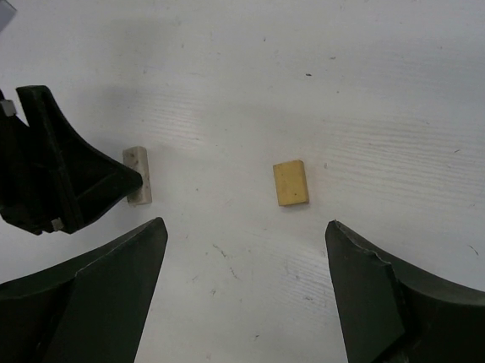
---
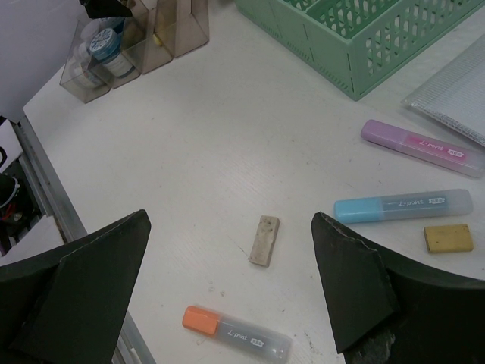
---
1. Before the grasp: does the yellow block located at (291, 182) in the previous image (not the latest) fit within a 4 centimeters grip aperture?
Yes
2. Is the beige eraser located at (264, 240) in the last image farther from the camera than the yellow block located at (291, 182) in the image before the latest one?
Yes
